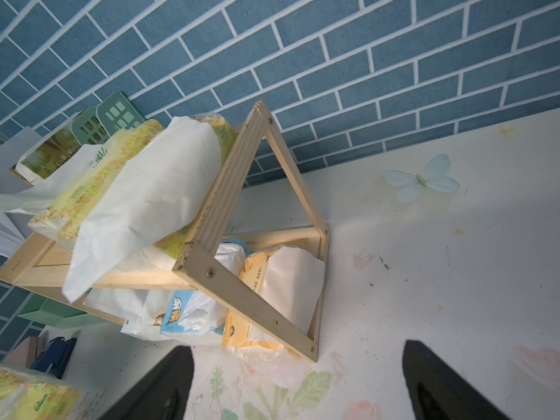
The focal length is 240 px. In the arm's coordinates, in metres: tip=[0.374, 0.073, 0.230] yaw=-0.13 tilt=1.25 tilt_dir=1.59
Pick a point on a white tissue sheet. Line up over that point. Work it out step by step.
White tissue sheet: at (151, 202)
Spot straight below the gripper: (378, 416)
Error right in the image ~ -0.072 m
Error up in the image ~ 0.071 m
Image right, in the arm's axes = (cos(yaw), sin(yaw)) = (cos(-0.13), sin(-0.13)) = (0.992, -0.130)
Image up, in the arm's axes = (-sin(yaw), cos(yaw)) = (0.130, 0.992)
Move = error right * image right + error up * image up = -0.072 * (0.992, -0.130) + 0.071 * (0.130, 0.992) = (-0.062, 0.080) m
Goal = tip + move = (0.374, 0.073) + (-0.062, 0.080) = (0.312, 0.153) m
Distance to move = sqrt((-0.062)**2 + 0.080**2) = 0.101 m
Lined up before the move (within 0.02 m)? 0.101 >= 0.02, so no
